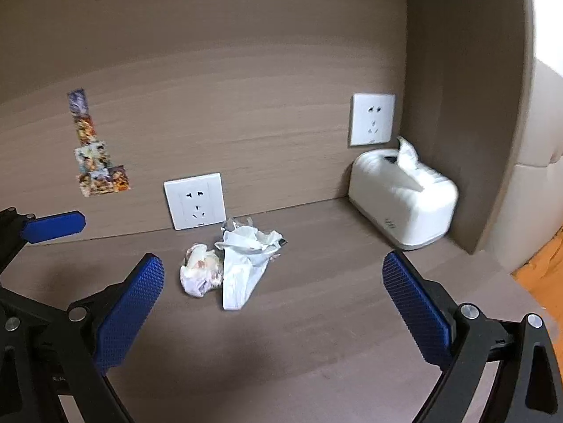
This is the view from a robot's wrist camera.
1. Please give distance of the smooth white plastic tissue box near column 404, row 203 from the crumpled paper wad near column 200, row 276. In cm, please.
Around 27.0cm, point to point.
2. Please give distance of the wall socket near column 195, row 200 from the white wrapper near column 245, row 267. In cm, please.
Around 15.0cm, point to point.
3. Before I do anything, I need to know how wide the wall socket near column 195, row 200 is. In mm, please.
Around 88mm across.
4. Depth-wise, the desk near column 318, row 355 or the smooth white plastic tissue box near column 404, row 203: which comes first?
That's the desk.
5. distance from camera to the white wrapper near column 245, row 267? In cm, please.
It's about 29.6cm away.
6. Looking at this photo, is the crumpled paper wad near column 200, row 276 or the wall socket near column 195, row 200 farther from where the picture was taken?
The wall socket is farther.
